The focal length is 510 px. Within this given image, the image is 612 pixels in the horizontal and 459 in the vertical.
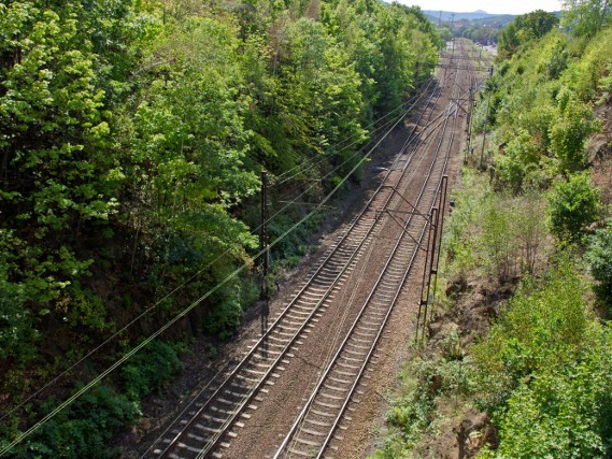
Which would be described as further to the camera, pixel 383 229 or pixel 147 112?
pixel 383 229

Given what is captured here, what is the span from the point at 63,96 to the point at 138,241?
637cm

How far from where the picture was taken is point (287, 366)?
17948 mm

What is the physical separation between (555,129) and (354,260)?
10.9 m

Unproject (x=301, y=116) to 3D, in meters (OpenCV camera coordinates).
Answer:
(-0.25, -6.53, 29.58)

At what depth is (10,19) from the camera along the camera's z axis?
12.0 meters

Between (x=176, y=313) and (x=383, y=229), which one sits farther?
(x=383, y=229)

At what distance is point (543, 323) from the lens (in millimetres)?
12134

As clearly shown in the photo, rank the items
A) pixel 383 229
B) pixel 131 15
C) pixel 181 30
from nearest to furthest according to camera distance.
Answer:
1. pixel 131 15
2. pixel 181 30
3. pixel 383 229

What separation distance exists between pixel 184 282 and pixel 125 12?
936cm

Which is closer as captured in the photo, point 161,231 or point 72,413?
point 72,413

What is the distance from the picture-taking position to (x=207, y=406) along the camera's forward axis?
15966 mm

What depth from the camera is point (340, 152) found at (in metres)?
35.3

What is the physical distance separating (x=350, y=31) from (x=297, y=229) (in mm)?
22762

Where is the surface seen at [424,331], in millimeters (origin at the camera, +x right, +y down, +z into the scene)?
(4584, 3958, 19751)

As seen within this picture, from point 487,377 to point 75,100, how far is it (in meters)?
12.3

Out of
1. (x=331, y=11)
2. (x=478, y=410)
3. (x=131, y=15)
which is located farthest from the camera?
(x=331, y=11)

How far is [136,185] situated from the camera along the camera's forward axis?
57.8 feet

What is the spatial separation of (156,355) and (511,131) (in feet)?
94.9

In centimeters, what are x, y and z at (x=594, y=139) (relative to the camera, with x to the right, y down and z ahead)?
(1359, -426, 2392)

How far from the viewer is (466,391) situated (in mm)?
14991

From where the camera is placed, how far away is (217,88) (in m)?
17.3

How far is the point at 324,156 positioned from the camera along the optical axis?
34611 millimetres
